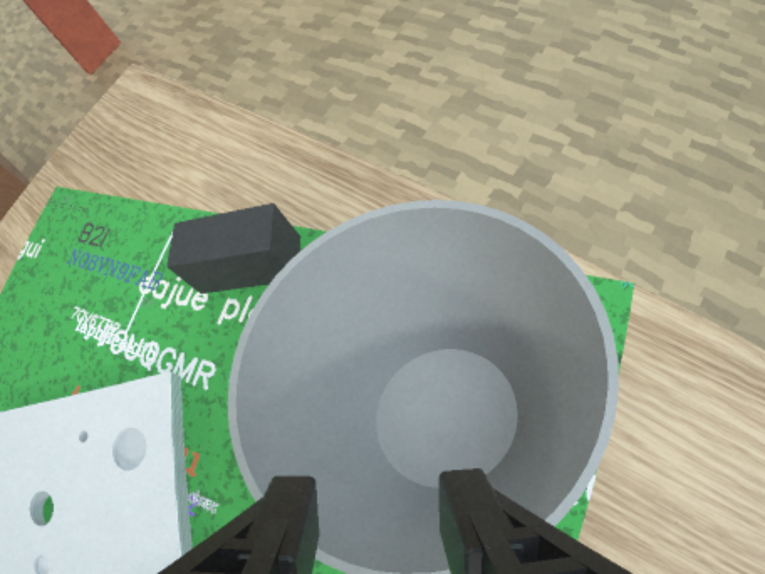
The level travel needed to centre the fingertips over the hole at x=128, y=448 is 0.203 metres.
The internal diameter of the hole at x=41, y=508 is 0.024 metres.
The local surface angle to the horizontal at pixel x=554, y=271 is 73 deg.
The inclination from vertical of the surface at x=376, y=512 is 28 deg.
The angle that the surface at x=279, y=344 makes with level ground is 68 deg.
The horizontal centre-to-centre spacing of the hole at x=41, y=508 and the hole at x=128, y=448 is 0.083 metres.
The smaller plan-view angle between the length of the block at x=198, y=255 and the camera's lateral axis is 1 deg.
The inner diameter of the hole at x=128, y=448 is 0.027 metres.
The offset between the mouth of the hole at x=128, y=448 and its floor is 0.004 metres.
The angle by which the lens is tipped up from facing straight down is 29 deg.
